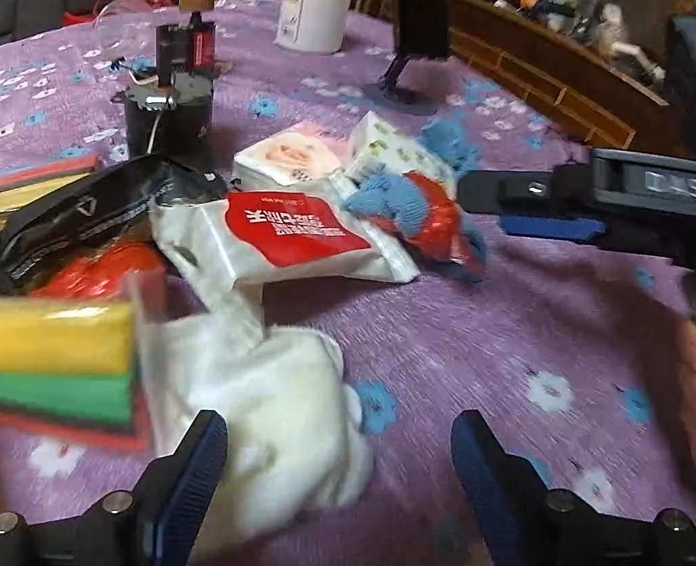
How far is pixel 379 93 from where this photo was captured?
402 mm

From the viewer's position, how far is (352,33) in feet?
1.794

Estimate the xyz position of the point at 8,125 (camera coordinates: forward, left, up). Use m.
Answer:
(0.256, 0.294, 0.144)

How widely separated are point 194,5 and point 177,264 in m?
0.304

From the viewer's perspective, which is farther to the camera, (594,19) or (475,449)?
(594,19)

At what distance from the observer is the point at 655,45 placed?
2.334ft

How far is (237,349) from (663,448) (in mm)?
224

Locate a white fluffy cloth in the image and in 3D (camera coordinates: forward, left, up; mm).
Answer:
(288, 394), at (132, 19, -36)

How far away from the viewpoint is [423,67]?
1.574 feet

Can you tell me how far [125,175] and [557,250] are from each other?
0.885ft

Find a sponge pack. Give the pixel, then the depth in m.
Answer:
(46, 370), 0.105 m

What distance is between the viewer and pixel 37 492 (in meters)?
0.105

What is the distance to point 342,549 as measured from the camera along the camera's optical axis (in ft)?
0.391

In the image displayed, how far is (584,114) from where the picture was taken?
2.774 ft

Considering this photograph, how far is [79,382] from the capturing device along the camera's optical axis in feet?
0.354

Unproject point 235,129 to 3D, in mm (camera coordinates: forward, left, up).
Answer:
(290, 83, 115)

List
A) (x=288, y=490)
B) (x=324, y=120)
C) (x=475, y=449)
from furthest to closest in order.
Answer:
(x=324, y=120), (x=288, y=490), (x=475, y=449)

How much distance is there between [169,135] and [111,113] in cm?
12.3

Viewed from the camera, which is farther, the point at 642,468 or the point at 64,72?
the point at 64,72
